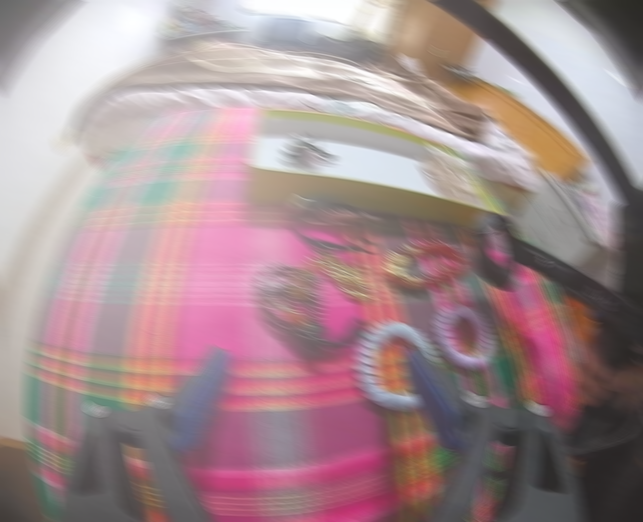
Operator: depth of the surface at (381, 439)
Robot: around 0.113 m
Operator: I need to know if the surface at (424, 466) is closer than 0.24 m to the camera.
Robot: yes
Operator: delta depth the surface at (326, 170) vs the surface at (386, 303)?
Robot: around 0.068 m
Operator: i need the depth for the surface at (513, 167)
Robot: around 0.750 m
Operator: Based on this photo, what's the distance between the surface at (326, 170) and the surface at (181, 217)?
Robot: around 0.146 m
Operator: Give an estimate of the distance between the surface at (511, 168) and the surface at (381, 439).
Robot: around 1.166 m
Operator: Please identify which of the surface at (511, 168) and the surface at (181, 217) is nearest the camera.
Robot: the surface at (181, 217)
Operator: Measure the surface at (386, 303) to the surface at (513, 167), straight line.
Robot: around 1.129 m
